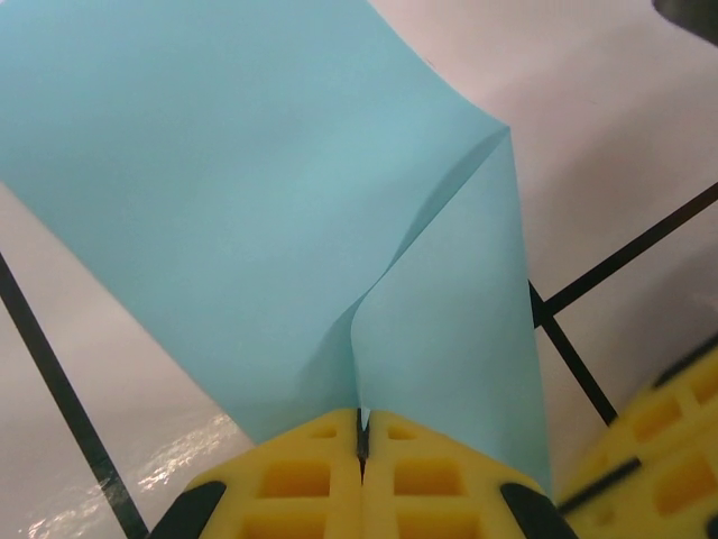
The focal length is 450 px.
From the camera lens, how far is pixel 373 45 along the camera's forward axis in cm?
11.6

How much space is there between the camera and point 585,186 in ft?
0.384

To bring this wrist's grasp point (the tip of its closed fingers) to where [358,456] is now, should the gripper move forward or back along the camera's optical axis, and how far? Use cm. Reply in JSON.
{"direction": "back", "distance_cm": 2.2}

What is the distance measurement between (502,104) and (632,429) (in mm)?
84

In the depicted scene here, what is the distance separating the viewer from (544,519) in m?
0.056

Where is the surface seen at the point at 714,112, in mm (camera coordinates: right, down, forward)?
(104, -46, 128)

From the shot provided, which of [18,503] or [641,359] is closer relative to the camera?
[18,503]

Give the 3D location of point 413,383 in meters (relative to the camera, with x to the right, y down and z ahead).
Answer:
(0.013, 0.025, 0.100)

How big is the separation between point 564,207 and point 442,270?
1.51 inches

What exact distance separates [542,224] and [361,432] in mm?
71

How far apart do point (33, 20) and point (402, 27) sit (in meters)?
0.090

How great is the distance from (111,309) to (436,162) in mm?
83

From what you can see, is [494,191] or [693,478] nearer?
[693,478]

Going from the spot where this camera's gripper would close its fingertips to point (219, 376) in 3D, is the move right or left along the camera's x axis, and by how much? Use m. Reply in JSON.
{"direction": "left", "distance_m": 0.031}

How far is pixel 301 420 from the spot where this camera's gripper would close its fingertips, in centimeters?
1.4

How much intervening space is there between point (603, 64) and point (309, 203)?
9.5cm

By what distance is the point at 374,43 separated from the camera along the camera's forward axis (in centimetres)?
11.6

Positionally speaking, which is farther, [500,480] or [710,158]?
[710,158]

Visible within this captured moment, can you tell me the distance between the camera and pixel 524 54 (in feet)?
0.402

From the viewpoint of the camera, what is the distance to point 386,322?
102 mm

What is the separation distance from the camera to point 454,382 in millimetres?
101

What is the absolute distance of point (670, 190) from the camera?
4.75 inches

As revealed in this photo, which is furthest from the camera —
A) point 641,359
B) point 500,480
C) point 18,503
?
point 641,359

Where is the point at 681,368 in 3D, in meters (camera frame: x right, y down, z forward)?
(0.068, 0.020, 0.092)

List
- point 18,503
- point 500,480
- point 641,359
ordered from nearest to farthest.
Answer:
1. point 500,480
2. point 18,503
3. point 641,359

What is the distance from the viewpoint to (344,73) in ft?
0.372

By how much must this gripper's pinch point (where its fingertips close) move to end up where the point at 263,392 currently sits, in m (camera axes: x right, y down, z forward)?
(-0.022, -0.008, 0.002)
